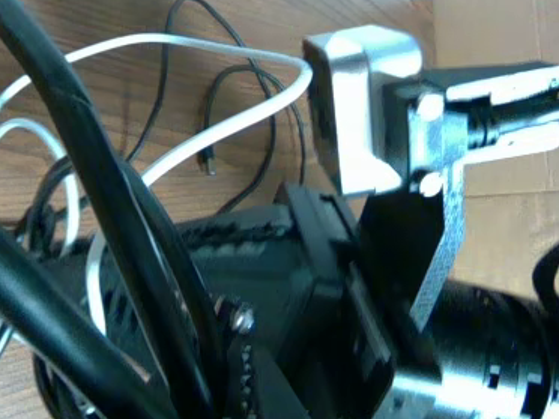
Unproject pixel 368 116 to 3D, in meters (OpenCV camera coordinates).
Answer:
(0.022, -0.024, 0.126)

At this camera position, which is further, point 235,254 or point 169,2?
point 169,2

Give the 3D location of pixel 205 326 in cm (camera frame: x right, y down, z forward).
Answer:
(-1.4, 2.2, 9.0)

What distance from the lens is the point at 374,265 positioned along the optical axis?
0.156m

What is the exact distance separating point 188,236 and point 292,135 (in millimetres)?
403

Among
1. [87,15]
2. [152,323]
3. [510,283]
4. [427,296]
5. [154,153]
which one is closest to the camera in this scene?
[152,323]

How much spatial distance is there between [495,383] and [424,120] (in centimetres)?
8.9

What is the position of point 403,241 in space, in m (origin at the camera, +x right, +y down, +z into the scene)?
(0.035, 0.009, 0.147)

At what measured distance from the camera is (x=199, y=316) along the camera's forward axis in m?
0.090

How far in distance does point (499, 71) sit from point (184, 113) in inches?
12.61

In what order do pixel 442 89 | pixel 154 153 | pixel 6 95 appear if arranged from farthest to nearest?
pixel 154 153 > pixel 6 95 > pixel 442 89

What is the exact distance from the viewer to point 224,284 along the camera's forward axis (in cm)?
13.6

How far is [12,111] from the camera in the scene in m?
0.283

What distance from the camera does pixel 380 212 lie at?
6.37 inches

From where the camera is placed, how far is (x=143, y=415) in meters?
0.060

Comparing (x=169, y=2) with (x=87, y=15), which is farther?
(x=169, y=2)

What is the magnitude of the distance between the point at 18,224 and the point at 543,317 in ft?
0.882

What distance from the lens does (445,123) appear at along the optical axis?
12.0cm

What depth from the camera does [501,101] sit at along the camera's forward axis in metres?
0.120

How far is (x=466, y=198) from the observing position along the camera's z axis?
3.258ft

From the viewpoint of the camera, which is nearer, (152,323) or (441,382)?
(152,323)

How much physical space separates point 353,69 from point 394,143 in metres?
0.021

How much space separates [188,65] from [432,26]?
71.4cm
